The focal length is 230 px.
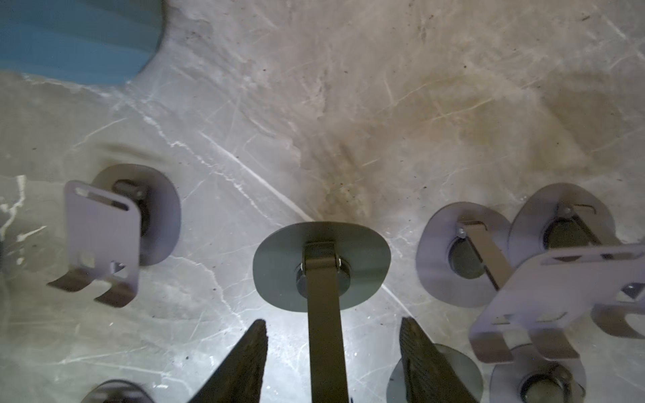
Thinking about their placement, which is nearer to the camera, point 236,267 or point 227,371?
point 227,371

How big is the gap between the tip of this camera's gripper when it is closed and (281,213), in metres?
0.120

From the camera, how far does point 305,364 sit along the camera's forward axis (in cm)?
20.9

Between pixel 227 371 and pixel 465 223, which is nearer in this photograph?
pixel 227 371

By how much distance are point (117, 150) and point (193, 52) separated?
10.3 cm

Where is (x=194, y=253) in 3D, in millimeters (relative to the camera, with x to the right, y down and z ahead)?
(-121, 43, 204)

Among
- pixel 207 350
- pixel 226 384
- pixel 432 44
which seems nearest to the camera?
pixel 226 384

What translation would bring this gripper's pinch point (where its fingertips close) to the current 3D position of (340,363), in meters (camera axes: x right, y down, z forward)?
(0.005, 0.020, 0.012)

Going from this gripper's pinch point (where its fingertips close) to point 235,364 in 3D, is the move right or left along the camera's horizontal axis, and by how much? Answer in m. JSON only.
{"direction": "left", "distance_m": 0.029}

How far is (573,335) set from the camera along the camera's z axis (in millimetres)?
200

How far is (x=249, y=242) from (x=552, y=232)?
0.256 m

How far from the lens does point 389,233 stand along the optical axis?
0.197m

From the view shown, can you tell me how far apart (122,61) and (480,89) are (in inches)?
10.81

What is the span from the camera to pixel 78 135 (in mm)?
198

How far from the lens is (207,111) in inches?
7.60

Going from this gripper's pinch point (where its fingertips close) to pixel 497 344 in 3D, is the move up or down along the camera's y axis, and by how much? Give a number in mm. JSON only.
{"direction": "down", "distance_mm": 29}

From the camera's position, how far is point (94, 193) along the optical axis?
0.185 meters

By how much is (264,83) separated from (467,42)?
169mm

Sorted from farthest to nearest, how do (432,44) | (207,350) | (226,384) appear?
1. (207,350)
2. (432,44)
3. (226,384)

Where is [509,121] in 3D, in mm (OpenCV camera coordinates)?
(149, -63, 188)

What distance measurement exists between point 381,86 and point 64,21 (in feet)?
0.644

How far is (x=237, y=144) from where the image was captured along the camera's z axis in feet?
0.639

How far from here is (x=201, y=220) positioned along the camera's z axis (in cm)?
20.1

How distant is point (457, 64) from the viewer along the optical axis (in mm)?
186

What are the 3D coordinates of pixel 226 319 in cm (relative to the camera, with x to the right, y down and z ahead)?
(-9.4, 10.0, 20.8)

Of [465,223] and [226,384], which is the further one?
[465,223]

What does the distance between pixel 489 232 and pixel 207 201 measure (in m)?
0.245
